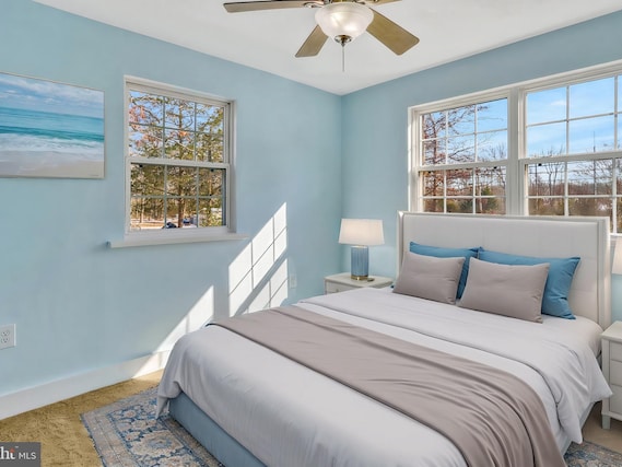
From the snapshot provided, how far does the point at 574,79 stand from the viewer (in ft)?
9.38

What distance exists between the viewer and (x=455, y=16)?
8.65ft

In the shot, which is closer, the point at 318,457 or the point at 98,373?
the point at 318,457

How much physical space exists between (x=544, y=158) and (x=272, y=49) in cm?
233

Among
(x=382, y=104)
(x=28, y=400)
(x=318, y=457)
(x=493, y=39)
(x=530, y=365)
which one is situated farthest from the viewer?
(x=382, y=104)

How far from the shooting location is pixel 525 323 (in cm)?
230

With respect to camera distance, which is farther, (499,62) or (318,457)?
(499,62)

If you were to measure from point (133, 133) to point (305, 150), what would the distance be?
1.72 m

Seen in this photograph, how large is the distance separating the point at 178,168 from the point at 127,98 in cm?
64

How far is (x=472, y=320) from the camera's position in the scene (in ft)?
7.70

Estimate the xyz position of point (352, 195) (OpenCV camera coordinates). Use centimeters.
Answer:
(47, -43, 441)

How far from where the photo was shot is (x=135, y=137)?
3041 mm

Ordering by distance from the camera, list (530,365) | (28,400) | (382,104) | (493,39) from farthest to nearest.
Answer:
1. (382,104)
2. (493,39)
3. (28,400)
4. (530,365)

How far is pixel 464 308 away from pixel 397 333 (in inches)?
28.5

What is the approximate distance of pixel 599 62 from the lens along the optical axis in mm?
2654

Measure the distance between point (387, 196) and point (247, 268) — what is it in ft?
5.27

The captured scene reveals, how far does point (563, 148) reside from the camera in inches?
116

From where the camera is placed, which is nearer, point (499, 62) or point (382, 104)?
point (499, 62)

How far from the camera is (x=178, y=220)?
10.9 feet

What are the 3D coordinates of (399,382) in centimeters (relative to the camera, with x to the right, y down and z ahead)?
(35, 59, 154)

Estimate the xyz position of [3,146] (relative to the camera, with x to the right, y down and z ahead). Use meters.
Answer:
(-1.85, -0.53, 2.36)

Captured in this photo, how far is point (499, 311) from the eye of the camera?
2457 mm

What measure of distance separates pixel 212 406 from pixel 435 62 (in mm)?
3272
